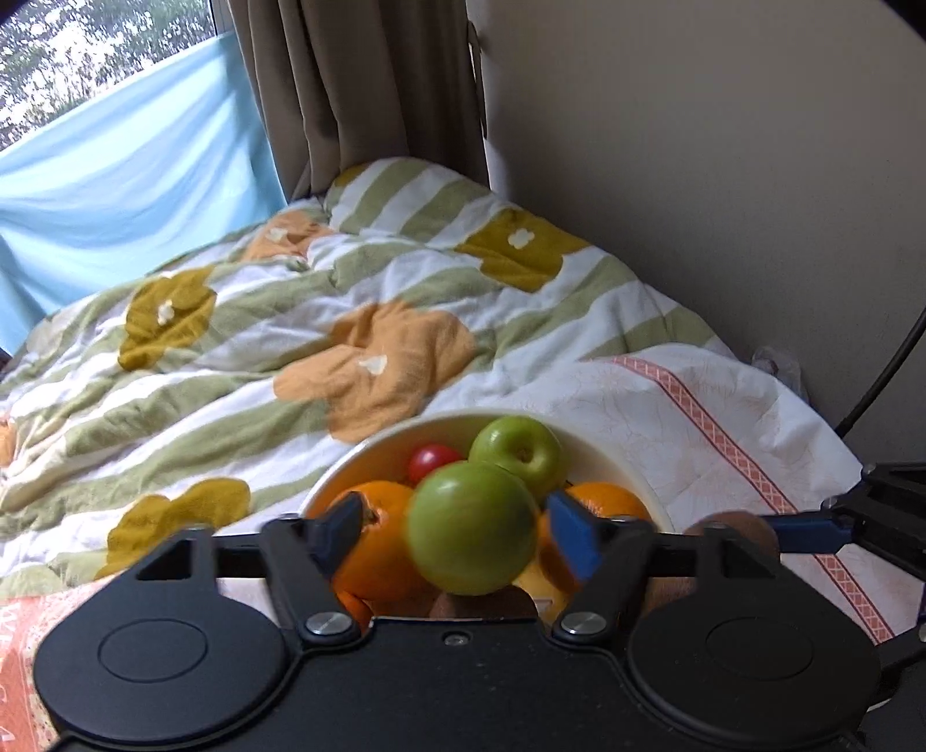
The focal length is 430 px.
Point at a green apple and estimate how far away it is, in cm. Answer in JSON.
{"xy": [470, 518], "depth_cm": 15.5}
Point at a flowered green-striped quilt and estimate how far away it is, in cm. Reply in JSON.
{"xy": [201, 390], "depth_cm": 58.6}
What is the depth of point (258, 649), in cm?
5.2
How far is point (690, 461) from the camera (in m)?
0.25
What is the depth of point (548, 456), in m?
0.21
